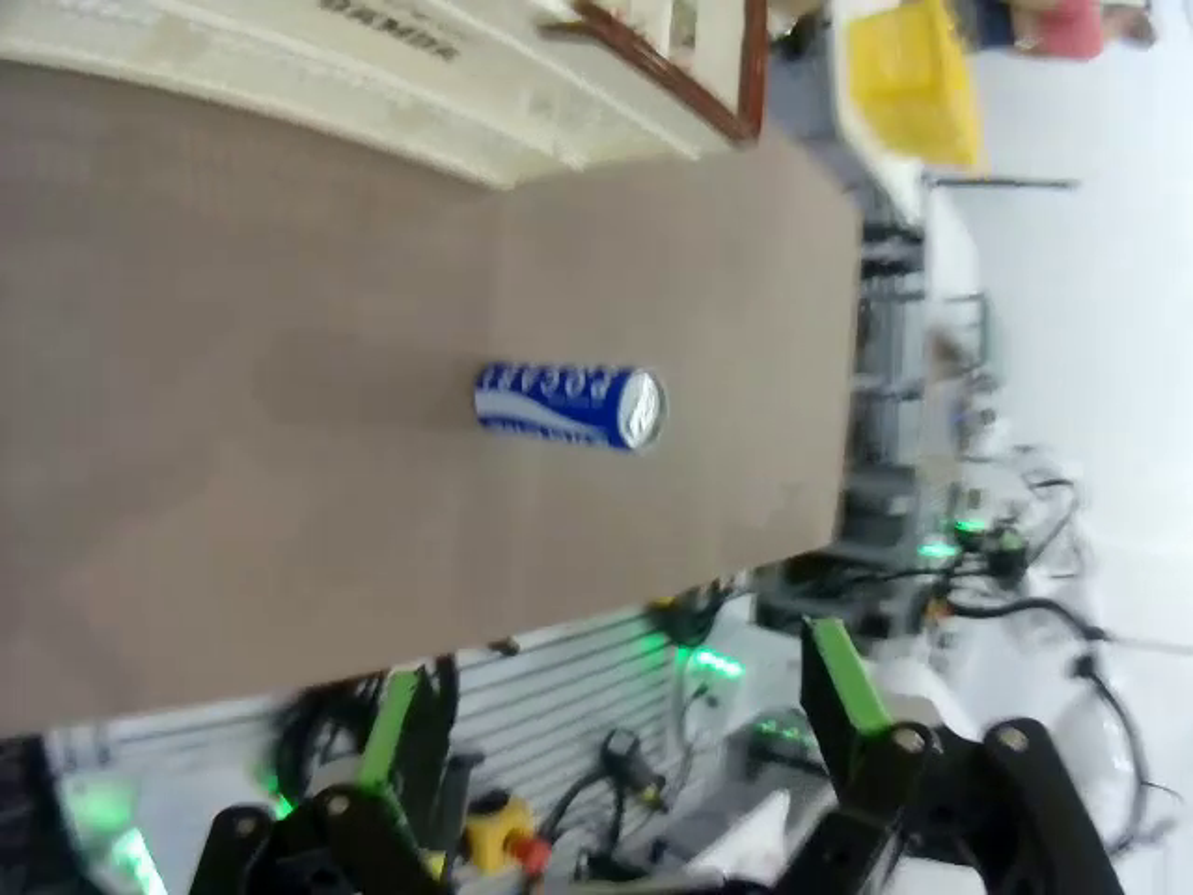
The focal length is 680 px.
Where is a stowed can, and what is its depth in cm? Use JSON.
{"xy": [556, 401], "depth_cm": 41.7}
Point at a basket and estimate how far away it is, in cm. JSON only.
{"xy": [905, 51], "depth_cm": 95.4}
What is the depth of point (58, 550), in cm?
26.4
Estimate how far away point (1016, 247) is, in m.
3.708
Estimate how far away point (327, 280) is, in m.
0.373
